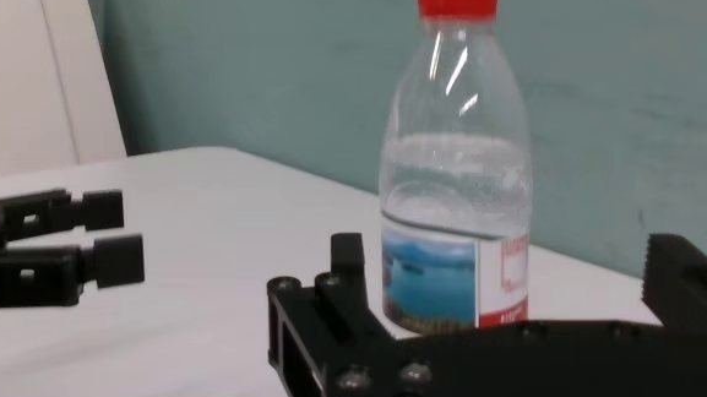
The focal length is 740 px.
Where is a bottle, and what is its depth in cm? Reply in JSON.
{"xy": [455, 161], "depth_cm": 28.9}
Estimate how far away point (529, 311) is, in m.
0.51
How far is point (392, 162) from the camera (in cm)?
30.6
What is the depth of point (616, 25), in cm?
54.9
